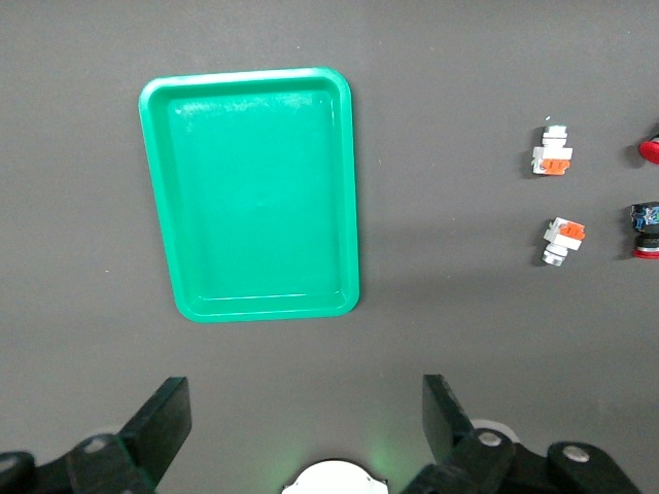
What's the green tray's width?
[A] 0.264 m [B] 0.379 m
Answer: A
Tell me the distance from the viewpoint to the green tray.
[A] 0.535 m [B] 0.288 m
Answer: A
